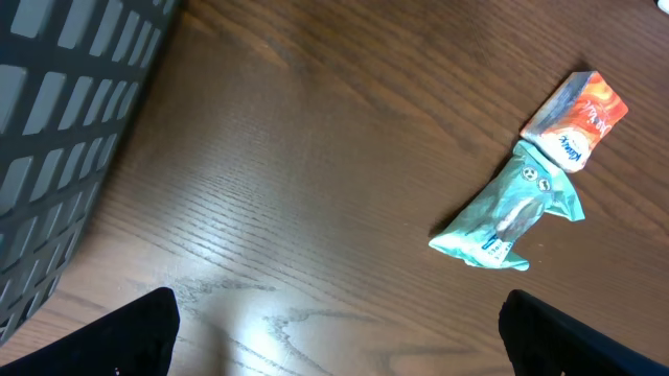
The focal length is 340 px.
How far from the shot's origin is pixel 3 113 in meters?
0.131

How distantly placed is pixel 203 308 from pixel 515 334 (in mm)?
284

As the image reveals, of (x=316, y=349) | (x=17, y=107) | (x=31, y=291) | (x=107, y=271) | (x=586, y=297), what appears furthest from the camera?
(x=586, y=297)

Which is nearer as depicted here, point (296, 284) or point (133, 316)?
point (133, 316)

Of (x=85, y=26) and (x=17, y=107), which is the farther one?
(x=85, y=26)

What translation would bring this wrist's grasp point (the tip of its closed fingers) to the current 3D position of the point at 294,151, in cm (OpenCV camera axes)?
(-3.5, -6.5, 19.2)

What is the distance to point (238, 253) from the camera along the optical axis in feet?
0.983

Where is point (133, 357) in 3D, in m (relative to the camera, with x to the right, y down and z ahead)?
(-0.049, 0.041, 0.081)

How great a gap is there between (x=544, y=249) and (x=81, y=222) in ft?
1.368

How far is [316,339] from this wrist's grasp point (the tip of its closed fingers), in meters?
0.258

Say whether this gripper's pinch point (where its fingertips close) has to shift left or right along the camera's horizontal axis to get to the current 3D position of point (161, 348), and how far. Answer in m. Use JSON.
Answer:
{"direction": "left", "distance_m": 0.048}

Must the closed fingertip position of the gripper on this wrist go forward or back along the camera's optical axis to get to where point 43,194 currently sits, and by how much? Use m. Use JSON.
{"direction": "forward", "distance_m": 0.090}

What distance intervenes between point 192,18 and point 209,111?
0.230 ft

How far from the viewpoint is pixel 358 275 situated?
1.045 feet

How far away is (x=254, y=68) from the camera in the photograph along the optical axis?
0.270 m

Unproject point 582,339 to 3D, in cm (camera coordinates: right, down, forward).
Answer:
(4.7, 2.9, 6.5)

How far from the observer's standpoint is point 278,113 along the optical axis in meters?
0.280

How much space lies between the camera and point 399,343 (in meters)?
0.339

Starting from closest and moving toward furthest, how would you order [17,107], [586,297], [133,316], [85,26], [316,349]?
1. [133,316]
2. [17,107]
3. [85,26]
4. [316,349]
5. [586,297]

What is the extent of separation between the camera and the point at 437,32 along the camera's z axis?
283 mm

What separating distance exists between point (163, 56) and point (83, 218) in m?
0.140

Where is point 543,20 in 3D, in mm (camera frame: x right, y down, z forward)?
(179, -147, 292)

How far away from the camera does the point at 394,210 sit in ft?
1.017

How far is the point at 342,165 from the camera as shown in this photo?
29.5cm

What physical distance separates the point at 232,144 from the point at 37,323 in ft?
0.754

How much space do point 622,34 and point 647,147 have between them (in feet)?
0.371

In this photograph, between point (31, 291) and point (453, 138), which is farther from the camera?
point (453, 138)
